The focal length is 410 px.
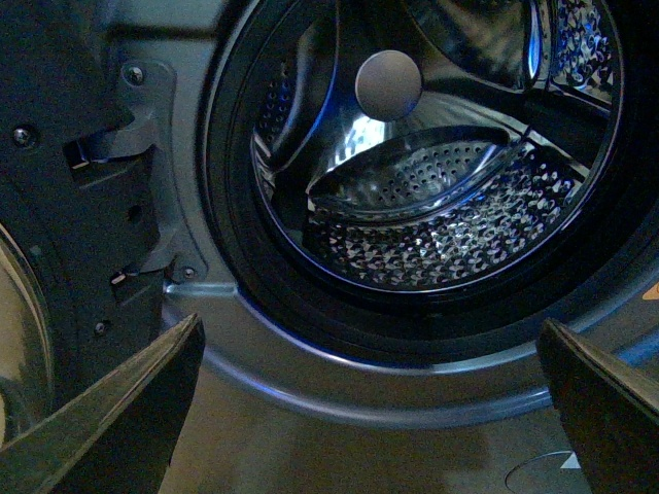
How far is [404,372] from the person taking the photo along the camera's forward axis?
382 mm

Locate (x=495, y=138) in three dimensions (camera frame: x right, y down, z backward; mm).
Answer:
(299, -206, -734)

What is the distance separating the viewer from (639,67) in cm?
30.4

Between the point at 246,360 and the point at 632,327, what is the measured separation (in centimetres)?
35.1

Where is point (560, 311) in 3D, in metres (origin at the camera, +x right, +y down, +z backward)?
(0.208, 0.052, -0.366)

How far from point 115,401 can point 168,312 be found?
0.894 ft

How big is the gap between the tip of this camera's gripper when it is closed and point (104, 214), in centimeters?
18.7

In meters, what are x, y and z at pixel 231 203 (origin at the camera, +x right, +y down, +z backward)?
(-0.067, -0.034, -0.283)

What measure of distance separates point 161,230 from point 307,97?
17.95 inches

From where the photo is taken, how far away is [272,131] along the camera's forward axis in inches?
27.33

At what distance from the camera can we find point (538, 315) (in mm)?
372

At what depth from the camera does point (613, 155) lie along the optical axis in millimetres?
350

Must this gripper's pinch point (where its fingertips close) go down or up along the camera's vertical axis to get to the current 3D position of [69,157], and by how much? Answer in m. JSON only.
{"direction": "up", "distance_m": 0.067}

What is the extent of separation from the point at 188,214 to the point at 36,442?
240 mm

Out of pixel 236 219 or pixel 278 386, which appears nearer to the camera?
pixel 236 219

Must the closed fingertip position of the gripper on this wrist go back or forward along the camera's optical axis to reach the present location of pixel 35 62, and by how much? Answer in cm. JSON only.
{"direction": "forward", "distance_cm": 7.6}

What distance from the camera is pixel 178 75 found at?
23.8 centimetres

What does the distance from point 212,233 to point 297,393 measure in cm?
18.1

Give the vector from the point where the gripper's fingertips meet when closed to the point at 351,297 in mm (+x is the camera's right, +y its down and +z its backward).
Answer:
(12, 26, -304)

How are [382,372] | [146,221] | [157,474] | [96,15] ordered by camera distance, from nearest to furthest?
1. [157,474]
2. [96,15]
3. [146,221]
4. [382,372]

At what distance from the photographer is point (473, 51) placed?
2.110 feet

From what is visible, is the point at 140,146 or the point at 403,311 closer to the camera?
the point at 140,146

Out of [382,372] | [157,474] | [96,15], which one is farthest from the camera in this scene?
[382,372]

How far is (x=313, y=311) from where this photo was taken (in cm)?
35.1

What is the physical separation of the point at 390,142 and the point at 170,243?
0.53 meters

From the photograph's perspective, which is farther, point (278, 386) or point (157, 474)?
point (278, 386)

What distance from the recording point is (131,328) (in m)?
0.27
